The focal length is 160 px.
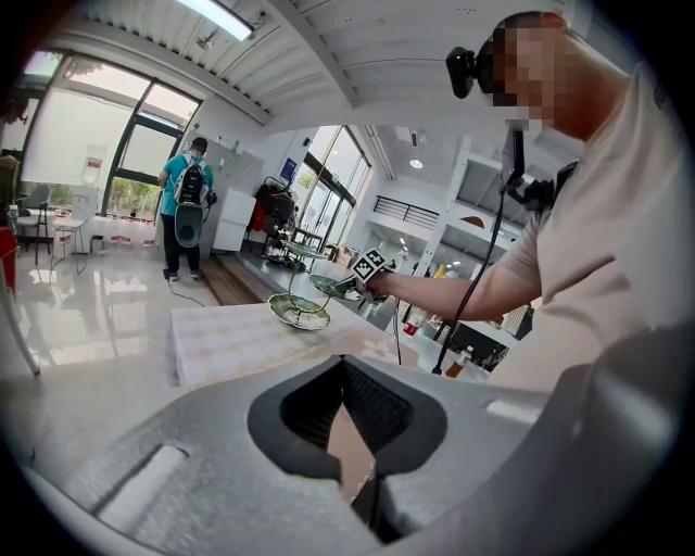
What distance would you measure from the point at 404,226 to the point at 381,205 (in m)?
1.475

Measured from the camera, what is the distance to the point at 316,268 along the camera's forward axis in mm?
4120

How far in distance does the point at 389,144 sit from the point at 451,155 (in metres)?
2.200

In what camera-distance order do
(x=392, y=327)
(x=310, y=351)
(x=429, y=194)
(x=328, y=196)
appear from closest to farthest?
(x=310, y=351) → (x=392, y=327) → (x=328, y=196) → (x=429, y=194)

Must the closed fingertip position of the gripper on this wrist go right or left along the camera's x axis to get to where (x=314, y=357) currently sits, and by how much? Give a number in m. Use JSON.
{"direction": "left", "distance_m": 0.096}

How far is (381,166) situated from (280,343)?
7696mm

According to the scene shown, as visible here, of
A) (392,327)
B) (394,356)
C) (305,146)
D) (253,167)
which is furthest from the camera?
(305,146)

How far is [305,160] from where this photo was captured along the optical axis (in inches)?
148.15

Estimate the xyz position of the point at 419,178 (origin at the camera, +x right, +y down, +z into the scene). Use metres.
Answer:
(3.069, -3.912, 5.741)

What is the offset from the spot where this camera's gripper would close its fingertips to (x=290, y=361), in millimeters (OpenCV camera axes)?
(-153, 181, 296)

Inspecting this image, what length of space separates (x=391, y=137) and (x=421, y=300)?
6.338 m

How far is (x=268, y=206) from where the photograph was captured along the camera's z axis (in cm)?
281.9

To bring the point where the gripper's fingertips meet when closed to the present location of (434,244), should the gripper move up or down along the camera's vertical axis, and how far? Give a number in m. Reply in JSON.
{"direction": "up", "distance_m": 0.208}

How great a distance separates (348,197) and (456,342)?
19.586 ft

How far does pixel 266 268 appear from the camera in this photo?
247.0cm

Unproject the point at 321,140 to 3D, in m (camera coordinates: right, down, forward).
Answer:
(-0.616, -3.812, 3.861)

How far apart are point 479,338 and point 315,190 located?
5.069 meters

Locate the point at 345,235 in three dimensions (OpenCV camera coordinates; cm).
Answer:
(8.3, -164.5, 661.1)

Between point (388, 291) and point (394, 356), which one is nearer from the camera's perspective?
point (388, 291)

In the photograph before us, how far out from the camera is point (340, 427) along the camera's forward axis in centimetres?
26.8

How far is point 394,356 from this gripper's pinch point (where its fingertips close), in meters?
0.628

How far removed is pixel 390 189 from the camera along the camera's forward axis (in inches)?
259.54

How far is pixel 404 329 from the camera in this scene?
3.583 feet

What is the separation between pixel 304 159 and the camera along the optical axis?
146.42 inches

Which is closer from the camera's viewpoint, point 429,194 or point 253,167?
point 253,167

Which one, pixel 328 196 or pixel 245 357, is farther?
pixel 328 196

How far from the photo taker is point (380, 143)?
4.662 meters
